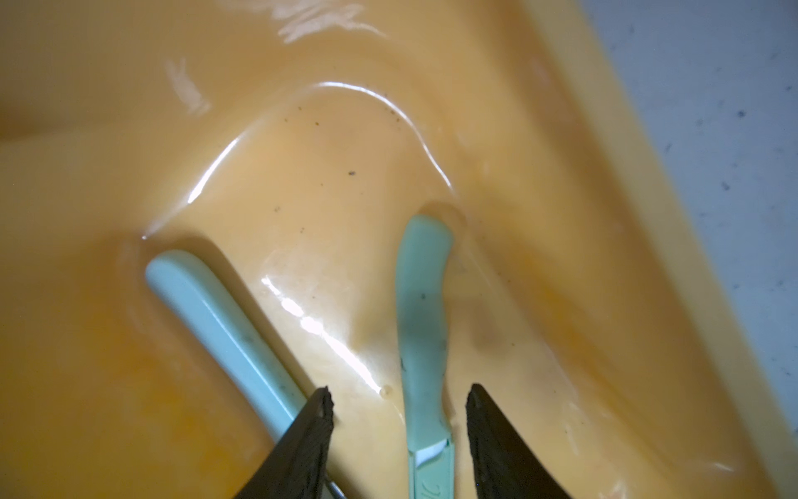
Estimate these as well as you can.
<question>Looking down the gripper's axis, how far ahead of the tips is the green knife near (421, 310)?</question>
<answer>23 mm.</answer>
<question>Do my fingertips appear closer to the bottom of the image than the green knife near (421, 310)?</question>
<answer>Yes.</answer>
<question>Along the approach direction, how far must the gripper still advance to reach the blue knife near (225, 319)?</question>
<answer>21 mm.</answer>
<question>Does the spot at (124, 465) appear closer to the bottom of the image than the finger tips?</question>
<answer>Yes.</answer>
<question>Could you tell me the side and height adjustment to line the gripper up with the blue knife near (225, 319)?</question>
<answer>66 mm to the left, 15 mm up.</answer>
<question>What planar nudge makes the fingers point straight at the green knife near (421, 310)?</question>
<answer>9 mm to the right, 19 mm up.</answer>
